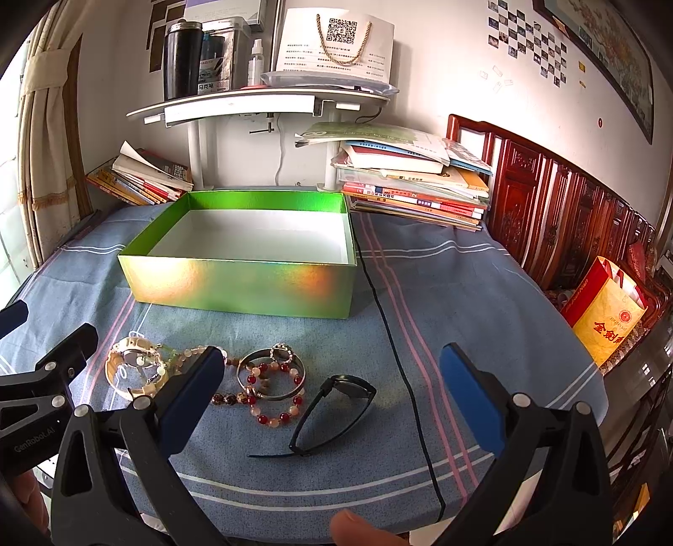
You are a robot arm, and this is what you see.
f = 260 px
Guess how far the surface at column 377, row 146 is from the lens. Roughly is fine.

413mm

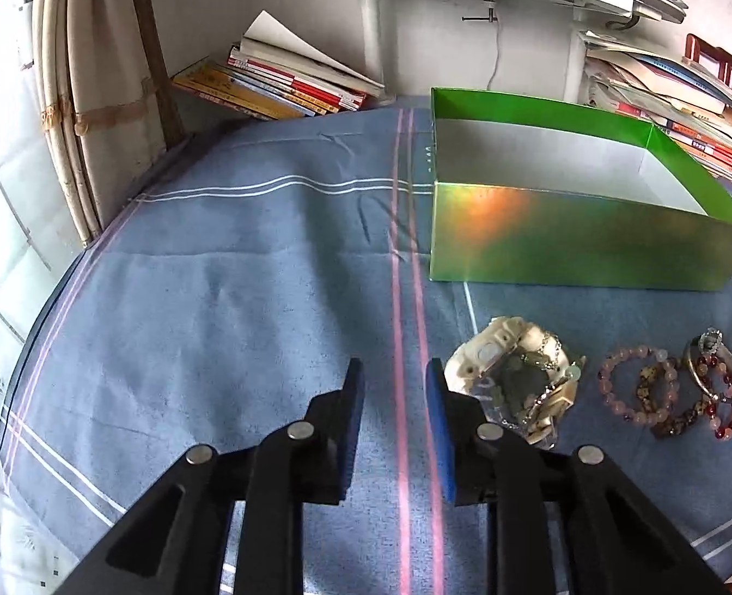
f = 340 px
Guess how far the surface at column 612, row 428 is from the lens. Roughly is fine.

133mm

